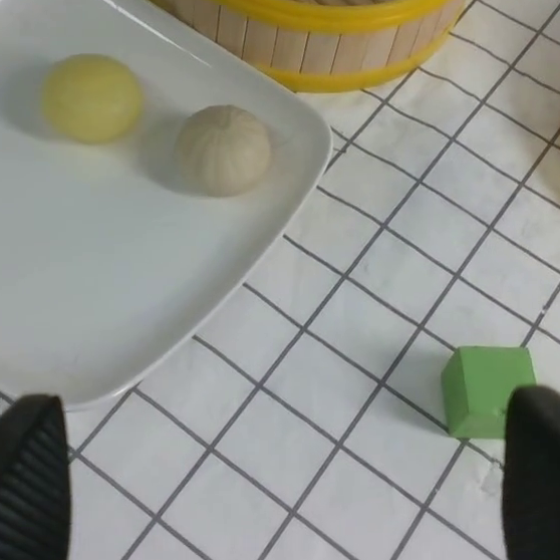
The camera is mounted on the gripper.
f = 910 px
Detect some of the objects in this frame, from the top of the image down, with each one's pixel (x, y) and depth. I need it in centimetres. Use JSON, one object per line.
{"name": "yellow round fruit", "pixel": [92, 98], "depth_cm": 48.4}
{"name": "beige round vegetable", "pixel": [224, 151], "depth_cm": 47.3}
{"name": "green cube", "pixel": [479, 383], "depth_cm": 41.6}

